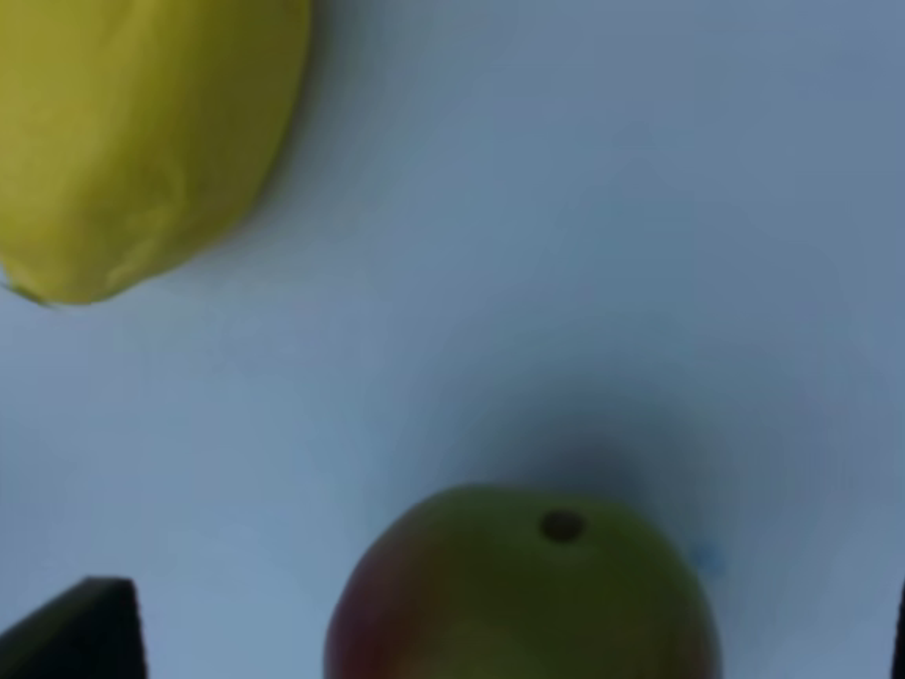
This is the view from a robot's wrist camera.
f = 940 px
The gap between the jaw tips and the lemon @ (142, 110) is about 10.1 cm.
